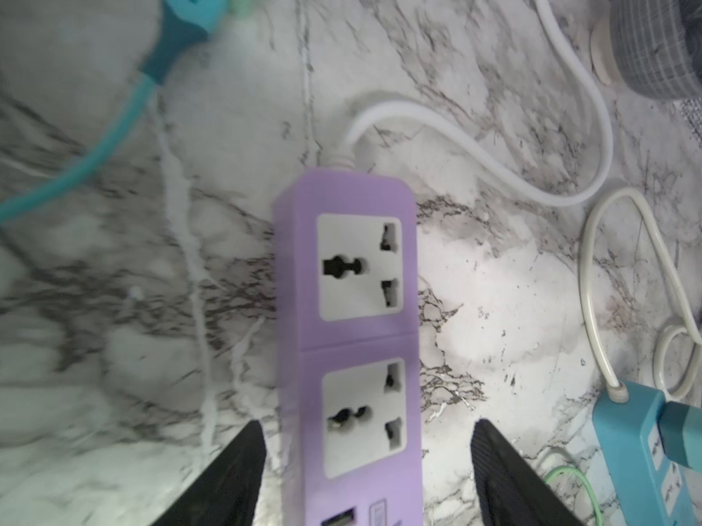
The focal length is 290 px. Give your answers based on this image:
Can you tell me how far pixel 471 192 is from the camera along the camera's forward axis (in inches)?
6.37

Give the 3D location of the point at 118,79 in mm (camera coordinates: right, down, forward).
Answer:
(-72, -53, 95)

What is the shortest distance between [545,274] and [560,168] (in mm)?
71

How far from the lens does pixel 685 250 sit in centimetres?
30.7

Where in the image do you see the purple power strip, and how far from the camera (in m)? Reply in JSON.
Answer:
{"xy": [356, 319], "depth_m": 0.094}

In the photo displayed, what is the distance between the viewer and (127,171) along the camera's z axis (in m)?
0.10

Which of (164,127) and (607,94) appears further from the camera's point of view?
(607,94)

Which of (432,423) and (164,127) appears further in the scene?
(432,423)

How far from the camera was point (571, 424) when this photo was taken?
209 millimetres

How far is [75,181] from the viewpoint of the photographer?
0.295 feet

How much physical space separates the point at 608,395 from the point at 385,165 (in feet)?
0.82

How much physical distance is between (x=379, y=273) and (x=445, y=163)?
8.5 cm

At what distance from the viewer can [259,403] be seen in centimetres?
11.2

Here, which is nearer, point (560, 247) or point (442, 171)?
point (442, 171)

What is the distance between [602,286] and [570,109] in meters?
0.13

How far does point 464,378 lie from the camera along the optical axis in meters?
0.16

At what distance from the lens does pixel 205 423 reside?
10.5 cm

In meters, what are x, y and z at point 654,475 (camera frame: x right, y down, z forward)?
(0.229, 0.150, 0.210)
